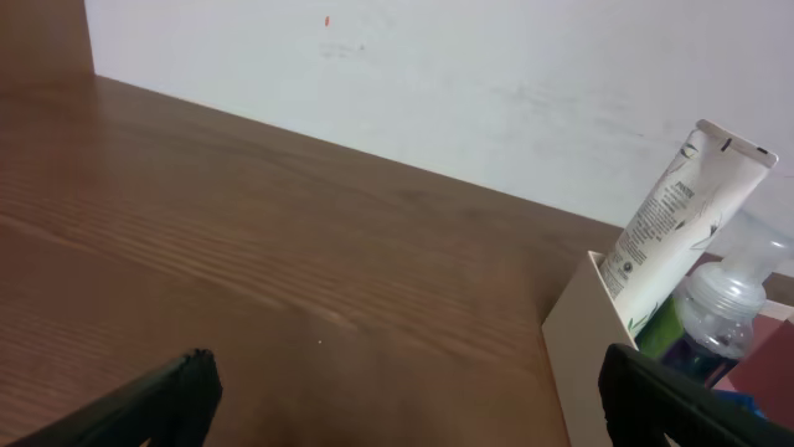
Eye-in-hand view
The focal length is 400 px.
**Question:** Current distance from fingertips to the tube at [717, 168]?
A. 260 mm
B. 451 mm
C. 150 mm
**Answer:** A. 260 mm

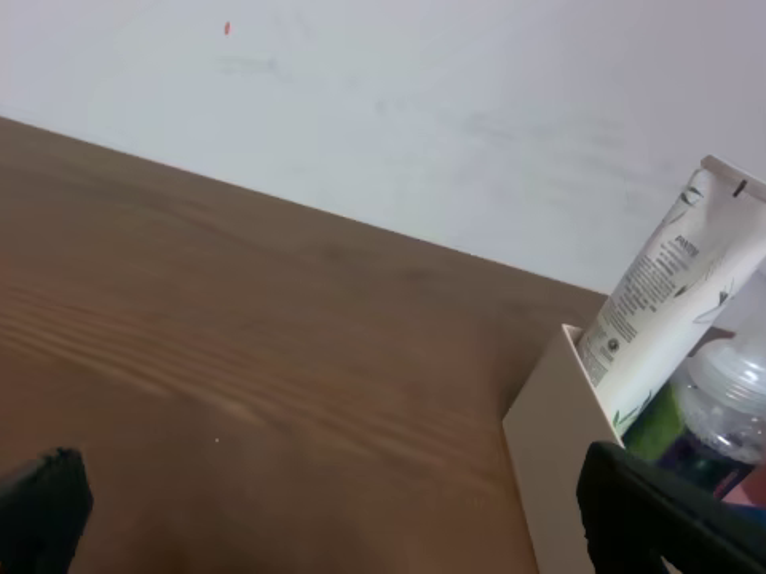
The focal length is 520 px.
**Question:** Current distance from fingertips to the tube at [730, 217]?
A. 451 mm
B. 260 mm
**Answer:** B. 260 mm

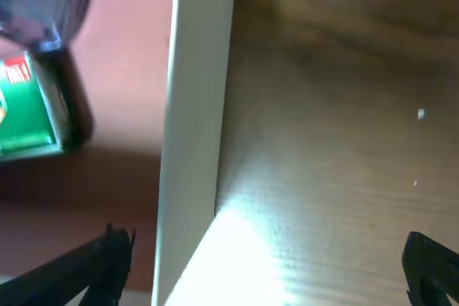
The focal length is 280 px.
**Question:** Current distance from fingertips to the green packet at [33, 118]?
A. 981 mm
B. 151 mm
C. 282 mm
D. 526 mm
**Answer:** B. 151 mm

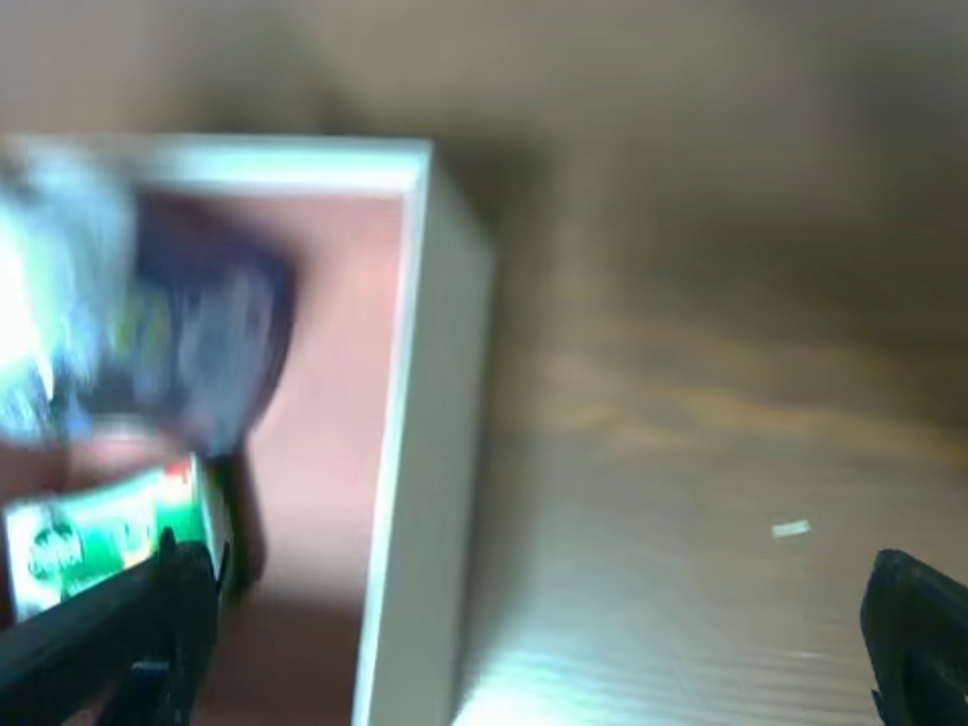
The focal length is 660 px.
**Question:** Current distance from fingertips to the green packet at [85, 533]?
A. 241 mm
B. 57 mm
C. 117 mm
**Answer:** A. 241 mm

